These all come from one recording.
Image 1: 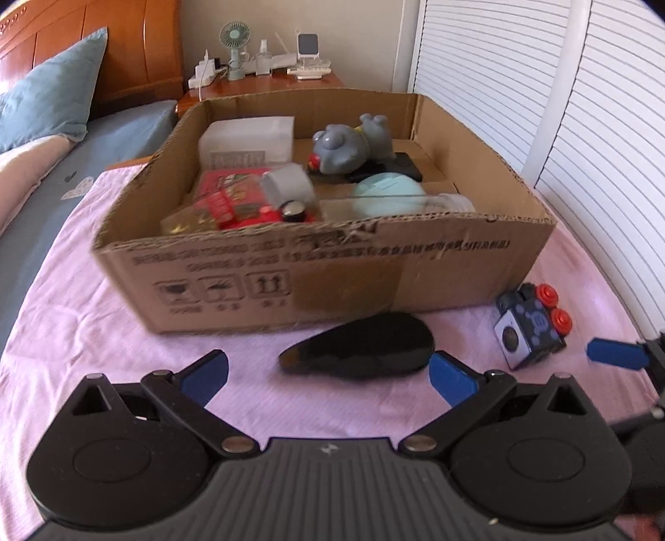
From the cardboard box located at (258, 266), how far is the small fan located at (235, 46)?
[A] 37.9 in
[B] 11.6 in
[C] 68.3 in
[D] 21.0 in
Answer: A
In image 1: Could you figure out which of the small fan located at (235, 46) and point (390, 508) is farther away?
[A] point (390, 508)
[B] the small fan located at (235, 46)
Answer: B
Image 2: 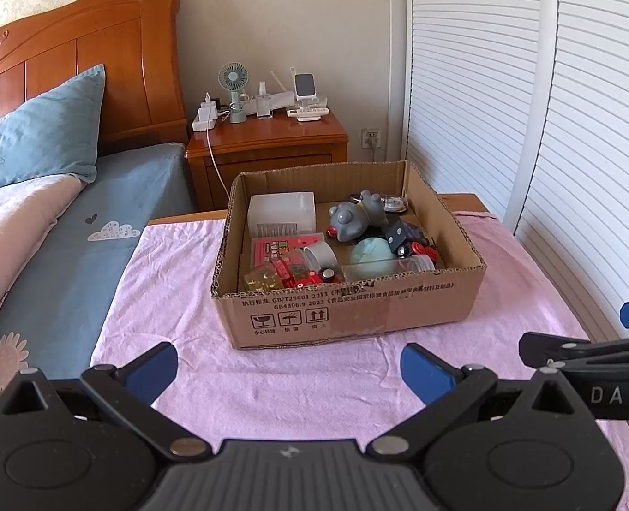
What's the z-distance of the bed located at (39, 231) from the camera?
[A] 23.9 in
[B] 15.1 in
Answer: A
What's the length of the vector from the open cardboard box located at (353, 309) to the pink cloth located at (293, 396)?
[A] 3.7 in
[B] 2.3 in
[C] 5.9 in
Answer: A
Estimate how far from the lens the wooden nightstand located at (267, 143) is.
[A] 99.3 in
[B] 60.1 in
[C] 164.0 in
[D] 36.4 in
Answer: D
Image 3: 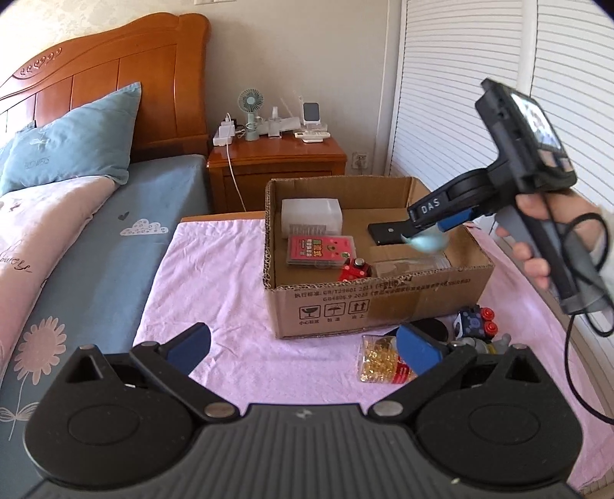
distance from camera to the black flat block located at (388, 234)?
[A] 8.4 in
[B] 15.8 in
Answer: B
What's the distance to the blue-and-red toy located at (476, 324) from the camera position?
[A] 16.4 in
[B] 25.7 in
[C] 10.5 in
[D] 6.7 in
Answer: C
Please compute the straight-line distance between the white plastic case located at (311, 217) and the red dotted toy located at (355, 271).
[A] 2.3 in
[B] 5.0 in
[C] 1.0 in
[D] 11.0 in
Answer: B
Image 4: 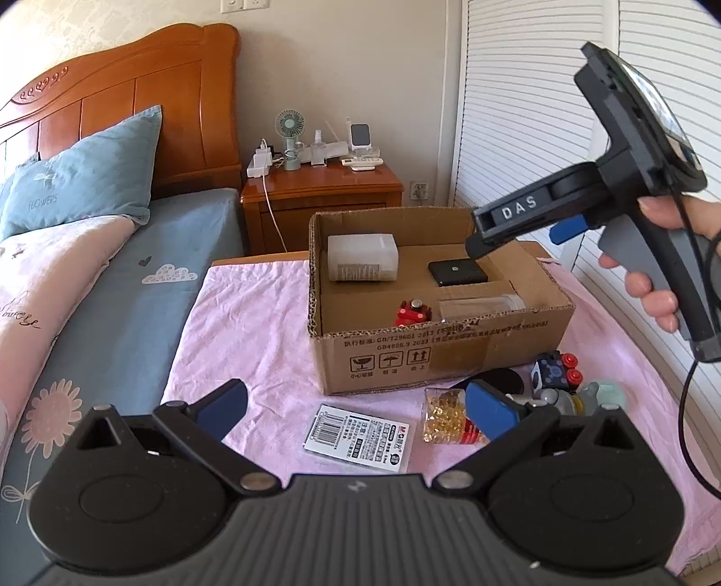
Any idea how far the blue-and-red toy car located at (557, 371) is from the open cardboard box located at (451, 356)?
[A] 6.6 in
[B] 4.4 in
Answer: B
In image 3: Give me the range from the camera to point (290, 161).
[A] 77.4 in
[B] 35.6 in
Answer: B
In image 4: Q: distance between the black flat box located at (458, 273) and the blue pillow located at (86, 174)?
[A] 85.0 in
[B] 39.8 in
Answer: B
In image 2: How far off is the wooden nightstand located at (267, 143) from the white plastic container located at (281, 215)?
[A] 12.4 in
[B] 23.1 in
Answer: B
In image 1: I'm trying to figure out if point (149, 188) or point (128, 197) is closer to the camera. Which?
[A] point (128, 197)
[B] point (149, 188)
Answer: A
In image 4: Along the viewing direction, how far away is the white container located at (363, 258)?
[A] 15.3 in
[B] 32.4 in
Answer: A
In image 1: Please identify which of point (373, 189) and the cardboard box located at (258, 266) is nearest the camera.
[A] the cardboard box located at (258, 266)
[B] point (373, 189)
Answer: A
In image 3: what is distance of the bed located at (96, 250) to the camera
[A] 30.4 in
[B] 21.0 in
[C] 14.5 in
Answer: B
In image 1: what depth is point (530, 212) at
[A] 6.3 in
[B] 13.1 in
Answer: A
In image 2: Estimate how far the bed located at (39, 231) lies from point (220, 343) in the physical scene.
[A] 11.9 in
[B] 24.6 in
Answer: B
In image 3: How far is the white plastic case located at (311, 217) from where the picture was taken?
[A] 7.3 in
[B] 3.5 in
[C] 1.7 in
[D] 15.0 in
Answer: D
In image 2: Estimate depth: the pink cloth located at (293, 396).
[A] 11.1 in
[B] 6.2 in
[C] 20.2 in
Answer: A
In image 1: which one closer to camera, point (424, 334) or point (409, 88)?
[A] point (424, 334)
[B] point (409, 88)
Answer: A
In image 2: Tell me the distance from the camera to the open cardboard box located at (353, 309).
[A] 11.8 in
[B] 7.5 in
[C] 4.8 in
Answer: A
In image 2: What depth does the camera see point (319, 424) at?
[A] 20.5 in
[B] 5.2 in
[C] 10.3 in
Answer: C
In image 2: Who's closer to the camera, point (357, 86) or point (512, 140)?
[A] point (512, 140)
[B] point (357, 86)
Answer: A
